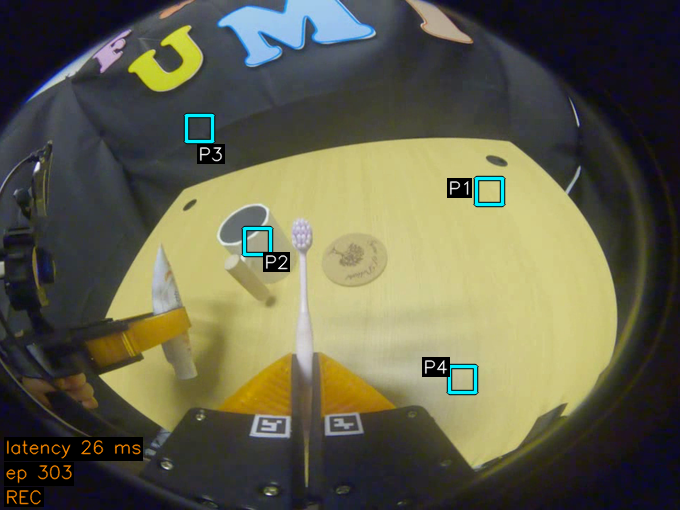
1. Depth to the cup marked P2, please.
259 millimeters
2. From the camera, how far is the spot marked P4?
179 millimeters
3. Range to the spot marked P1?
351 millimeters
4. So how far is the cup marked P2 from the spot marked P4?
293 millimeters
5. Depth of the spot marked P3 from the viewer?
543 millimeters
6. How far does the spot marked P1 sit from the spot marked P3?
838 millimeters
